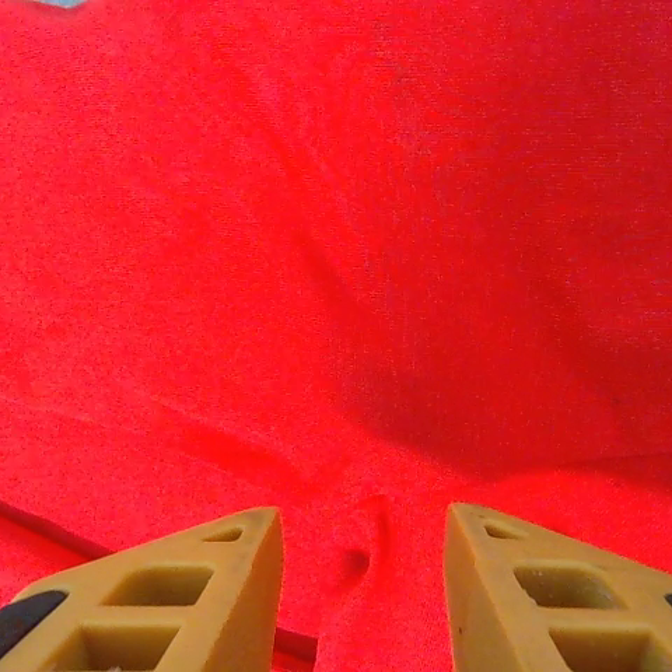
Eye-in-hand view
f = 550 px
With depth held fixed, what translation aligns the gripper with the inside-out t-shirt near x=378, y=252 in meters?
Right: 0.003 metres; up: 0.033 metres.
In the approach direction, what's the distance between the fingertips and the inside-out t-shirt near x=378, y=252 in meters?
0.048 metres.
